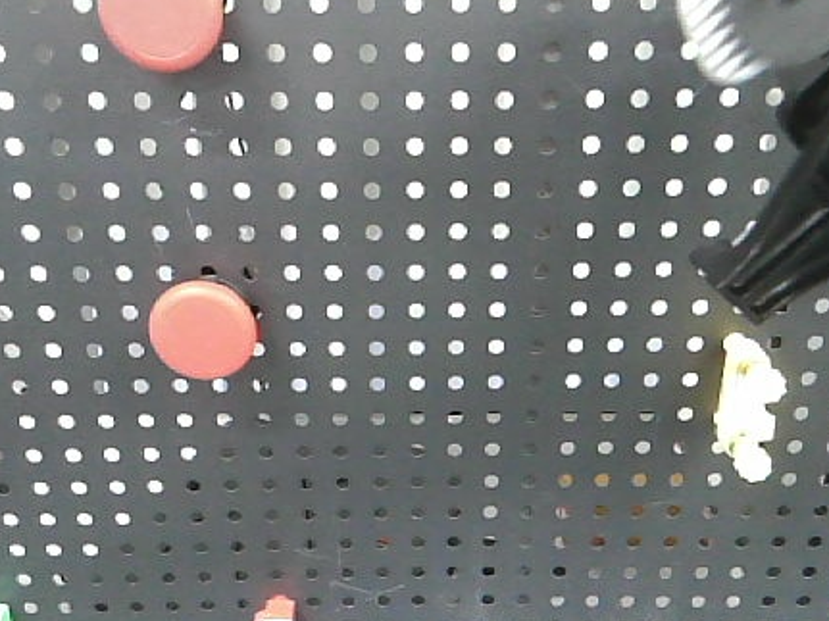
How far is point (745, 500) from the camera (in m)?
0.410
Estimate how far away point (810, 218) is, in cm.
24.6
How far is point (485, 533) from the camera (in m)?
0.415
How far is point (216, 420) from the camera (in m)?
0.386
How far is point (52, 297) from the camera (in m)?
0.364
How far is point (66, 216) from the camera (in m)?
0.350
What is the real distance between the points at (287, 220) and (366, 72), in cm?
6.0
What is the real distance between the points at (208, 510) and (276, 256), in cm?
11.8
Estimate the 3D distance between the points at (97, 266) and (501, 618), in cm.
23.1
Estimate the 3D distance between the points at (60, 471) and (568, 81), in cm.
25.6
